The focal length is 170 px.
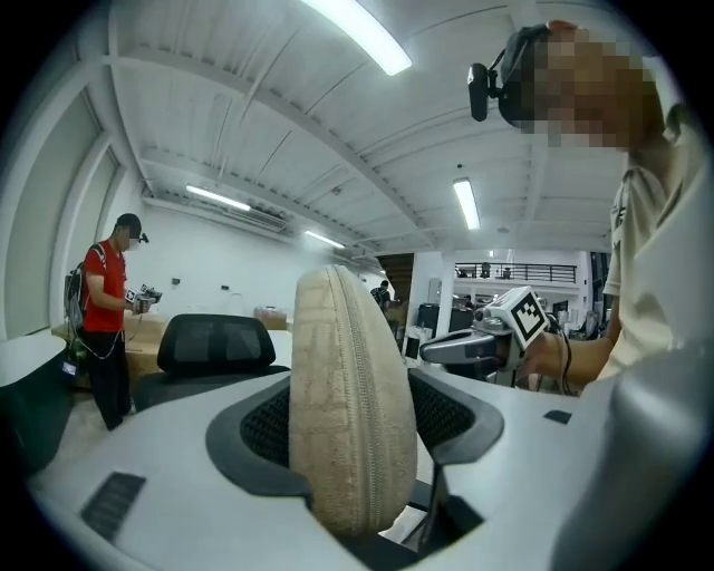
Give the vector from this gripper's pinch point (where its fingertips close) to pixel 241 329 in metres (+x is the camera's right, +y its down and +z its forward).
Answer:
(-0.387, 0.079, 0.370)

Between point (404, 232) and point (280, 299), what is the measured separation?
3.350 m

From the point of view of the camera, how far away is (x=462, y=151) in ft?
4.343

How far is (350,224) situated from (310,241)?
1.400m

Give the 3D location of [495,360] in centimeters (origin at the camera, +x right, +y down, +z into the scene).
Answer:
(18.6, 9.7, 18.1)

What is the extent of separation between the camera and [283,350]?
1.691 metres

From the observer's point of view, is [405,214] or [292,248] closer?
[405,214]

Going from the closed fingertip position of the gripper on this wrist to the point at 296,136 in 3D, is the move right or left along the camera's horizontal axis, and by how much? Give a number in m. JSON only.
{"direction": "left", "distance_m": 0.697}

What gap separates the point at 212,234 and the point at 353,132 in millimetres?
3447

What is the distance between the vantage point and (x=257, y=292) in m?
3.678

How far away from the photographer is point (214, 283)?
3.004 meters

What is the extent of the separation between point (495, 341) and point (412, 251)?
4188mm

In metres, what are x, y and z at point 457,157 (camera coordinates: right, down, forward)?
(1.106, -1.460, 1.432)

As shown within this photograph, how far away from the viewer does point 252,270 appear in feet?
11.714

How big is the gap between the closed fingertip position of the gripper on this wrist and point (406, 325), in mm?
3999

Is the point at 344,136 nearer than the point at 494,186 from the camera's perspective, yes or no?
Yes

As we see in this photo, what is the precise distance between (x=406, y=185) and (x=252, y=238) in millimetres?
3456

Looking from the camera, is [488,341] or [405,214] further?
[405,214]

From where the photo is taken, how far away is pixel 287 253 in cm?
413.1

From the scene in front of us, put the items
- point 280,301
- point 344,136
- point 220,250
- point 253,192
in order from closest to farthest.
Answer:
1. point 344,136
2. point 253,192
3. point 220,250
4. point 280,301

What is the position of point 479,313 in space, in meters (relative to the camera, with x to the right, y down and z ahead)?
(0.194, 0.040, 0.236)

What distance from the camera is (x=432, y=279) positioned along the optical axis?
15.792 ft

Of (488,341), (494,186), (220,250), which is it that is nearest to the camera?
(488,341)

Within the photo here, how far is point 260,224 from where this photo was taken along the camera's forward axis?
330.4 cm

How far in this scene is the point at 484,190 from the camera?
1783 millimetres

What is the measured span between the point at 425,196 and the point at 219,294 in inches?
173.50

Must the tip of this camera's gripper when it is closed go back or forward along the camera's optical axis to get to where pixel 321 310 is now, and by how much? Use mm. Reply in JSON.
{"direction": "back", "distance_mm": 23}
